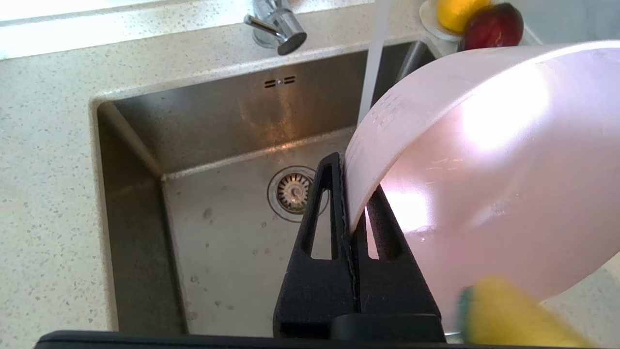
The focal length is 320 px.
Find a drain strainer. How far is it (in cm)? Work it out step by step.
Pixel: (289, 189)
Edge pixels: (282, 217), (295, 166)
Size in the image = sqrt((295 - 282)**2 + (217 - 166)**2) = 53 px
Real size ~ 10.0 cm
Depth = focal length * real size / size in the image = 320 * 10.0 / 53 = 60.4 cm
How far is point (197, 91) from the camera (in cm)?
43.5
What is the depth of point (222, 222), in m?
0.56
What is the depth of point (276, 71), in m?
0.45
